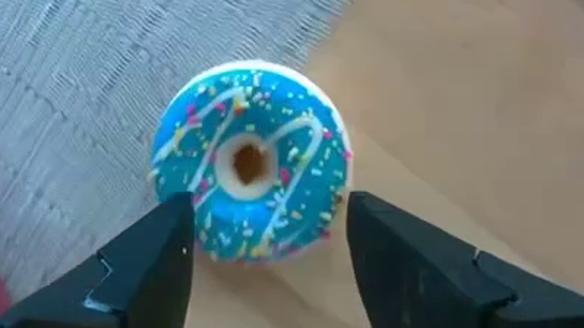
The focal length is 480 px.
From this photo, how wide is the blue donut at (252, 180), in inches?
Around 1.8 in.
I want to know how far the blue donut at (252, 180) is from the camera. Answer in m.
Around 0.114 m.
